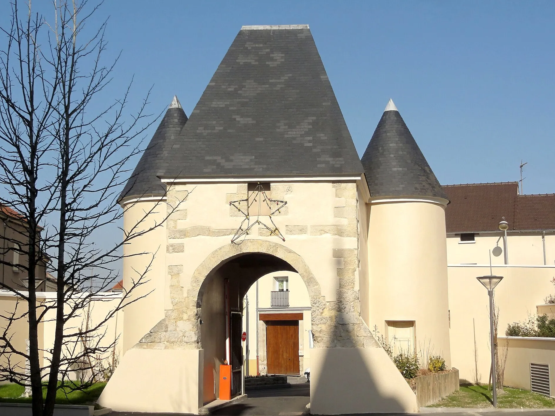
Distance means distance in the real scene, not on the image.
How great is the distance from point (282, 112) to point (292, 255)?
11.4 feet

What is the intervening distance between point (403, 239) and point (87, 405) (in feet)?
27.1

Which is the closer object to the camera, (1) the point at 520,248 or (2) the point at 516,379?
(2) the point at 516,379

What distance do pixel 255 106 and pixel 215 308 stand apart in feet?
15.8

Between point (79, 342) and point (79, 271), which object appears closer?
point (79, 271)

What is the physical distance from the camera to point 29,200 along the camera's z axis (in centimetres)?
830

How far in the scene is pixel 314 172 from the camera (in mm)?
13619

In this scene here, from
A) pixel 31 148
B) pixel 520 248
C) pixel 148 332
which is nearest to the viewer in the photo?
pixel 31 148

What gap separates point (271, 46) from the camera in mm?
16345

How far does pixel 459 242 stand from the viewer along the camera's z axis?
1313 inches

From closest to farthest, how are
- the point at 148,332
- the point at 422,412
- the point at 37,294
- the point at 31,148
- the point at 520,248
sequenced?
the point at 31,148 → the point at 422,412 → the point at 148,332 → the point at 37,294 → the point at 520,248

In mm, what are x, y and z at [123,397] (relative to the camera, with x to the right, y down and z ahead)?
(-3067, 3796, 13070)

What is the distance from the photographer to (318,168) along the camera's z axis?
44.9 feet

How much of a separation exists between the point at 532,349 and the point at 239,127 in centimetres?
916

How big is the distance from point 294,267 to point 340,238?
3.68 feet

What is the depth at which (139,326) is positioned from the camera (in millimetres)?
16836

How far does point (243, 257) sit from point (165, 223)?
2.23 metres

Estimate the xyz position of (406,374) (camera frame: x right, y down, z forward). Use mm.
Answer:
(2728, 3517, 13866)

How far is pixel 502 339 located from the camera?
61.3ft

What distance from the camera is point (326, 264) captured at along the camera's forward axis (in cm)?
1340

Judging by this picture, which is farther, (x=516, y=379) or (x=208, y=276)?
(x=516, y=379)

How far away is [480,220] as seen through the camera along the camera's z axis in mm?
33671

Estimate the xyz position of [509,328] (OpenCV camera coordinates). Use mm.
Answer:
(6755, 3503, 19115)
